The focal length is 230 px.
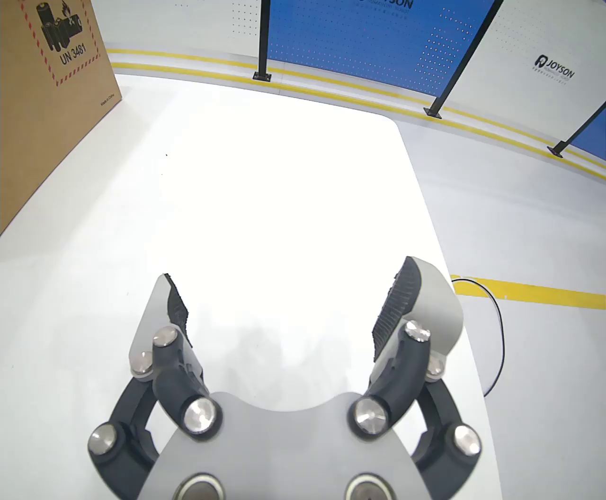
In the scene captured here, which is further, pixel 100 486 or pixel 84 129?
pixel 84 129

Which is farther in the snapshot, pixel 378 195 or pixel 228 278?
pixel 378 195

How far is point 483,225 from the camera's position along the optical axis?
120.6cm

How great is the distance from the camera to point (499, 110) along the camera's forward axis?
6.118 ft

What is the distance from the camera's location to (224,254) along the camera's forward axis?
229mm

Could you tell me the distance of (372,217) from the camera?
0.919ft

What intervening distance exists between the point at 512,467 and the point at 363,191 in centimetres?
94.6

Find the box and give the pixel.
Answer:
(51,93)

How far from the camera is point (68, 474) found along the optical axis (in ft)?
0.441

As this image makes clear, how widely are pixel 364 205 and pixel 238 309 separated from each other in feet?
0.641

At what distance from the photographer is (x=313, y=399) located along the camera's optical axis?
17.8cm

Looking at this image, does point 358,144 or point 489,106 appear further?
point 489,106

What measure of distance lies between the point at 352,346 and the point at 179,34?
237.5cm

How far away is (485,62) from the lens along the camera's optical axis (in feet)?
5.150

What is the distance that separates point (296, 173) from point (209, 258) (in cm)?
16.1

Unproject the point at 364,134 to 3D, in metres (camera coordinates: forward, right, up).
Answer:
(0.375, 0.111, 0.207)

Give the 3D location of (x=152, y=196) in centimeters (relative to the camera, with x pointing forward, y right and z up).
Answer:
(25.1, -16.4, 6.9)

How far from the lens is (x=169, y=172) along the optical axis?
0.892 ft
